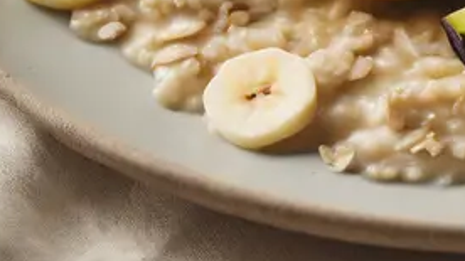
Q: What's the distance to the banana slice @ <260, 98> from the camera position, in millimeters? Just the number.
A: 636
Q: Estimate the distance from the camera to the point at <160, 74>. In millimeters, please. Just the number.
A: 648
Q: Where along the depth axis is the point at <292, 137>, counting from the camera, in millimeters? Just the number.
A: 631
Q: What's the depth of the point at <59, 110> in this frame, in millimeters? Just the number.
A: 636
Q: Depth reading at the point at <352, 98>, in millimeters? Just the number.
A: 641
